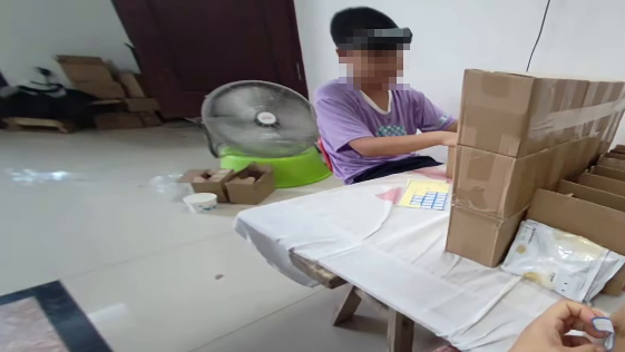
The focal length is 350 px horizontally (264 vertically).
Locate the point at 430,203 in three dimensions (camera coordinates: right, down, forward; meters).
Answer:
(0.267, 0.084, 0.860)

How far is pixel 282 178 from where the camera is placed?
229.2 cm

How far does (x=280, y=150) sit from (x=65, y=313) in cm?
125.7

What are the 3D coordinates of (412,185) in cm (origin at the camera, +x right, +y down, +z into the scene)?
(25.4, 2.8, 98.9)

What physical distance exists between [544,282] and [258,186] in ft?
5.459

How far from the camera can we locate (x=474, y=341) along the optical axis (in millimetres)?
409

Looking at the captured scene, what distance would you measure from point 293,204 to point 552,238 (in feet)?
2.029

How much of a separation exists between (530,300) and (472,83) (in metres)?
0.447

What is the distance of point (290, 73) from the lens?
261.5 cm

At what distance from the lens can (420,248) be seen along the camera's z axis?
0.662 meters

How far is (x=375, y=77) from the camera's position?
3.912 ft

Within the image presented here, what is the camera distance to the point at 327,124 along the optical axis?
1272mm

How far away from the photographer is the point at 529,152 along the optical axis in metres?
0.455

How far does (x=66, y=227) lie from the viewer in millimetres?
2506

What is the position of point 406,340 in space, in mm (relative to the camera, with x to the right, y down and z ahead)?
(187, 510, 790)

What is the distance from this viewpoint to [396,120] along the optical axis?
4.353 feet
